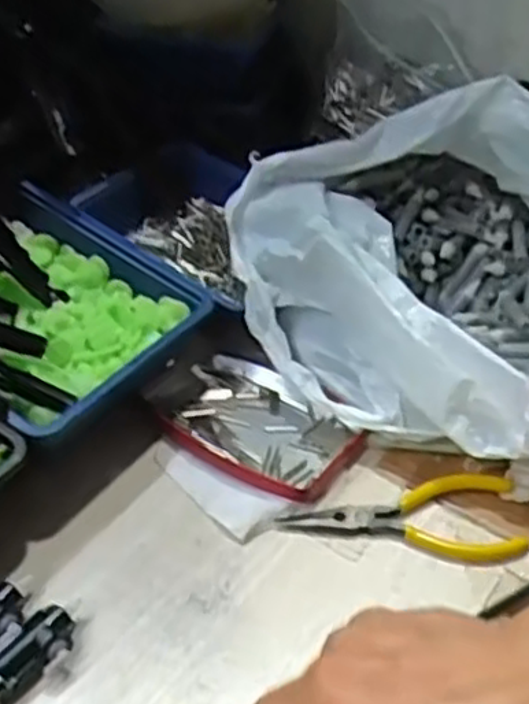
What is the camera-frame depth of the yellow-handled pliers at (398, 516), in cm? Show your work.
Edges: (275, 520), (528, 550)
Real size across the line of sight: about 13.5 cm
Size in the image = sqrt((528 - 275)^2 + (550 - 520)^2) = 255 px
Focal length: about 860 px
Distance = focal length * real size / size in the image = 860 * 13.5 / 255 = 45.5 cm
